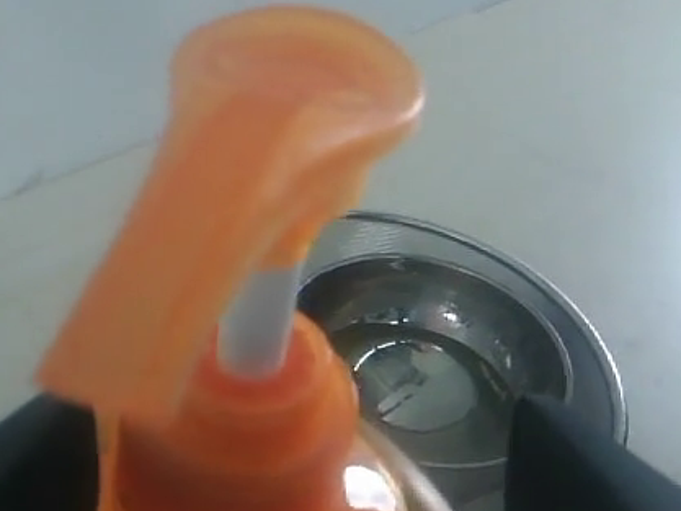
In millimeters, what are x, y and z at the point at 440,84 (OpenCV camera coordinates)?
(95, -164, 776)

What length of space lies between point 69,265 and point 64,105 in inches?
4.53

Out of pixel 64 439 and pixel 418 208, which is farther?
pixel 418 208

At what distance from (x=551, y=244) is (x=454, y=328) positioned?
19.6 centimetres

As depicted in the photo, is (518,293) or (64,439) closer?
(64,439)

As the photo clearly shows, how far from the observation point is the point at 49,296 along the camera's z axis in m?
0.483

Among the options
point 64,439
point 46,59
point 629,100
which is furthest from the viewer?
point 629,100

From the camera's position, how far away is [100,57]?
1.790ft

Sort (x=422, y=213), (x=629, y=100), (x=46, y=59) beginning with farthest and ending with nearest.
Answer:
(x=629, y=100)
(x=422, y=213)
(x=46, y=59)

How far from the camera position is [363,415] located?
1.232 ft

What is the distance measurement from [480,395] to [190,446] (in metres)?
0.309

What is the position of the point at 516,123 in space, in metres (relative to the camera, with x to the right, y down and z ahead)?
(0.158, -0.119, 0.729)

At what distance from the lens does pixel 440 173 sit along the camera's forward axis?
2.111 feet

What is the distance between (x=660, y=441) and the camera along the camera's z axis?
44.9 cm

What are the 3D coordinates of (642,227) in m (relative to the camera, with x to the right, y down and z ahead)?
(0.228, -0.021, 0.619)

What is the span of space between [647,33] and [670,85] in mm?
142

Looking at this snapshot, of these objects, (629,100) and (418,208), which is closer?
(418,208)

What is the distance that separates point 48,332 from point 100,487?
374 mm

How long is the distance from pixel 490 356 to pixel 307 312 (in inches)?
3.78

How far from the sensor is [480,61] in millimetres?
830

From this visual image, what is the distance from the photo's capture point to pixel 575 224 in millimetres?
611

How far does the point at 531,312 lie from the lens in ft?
1.316

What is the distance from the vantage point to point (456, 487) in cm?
32.4
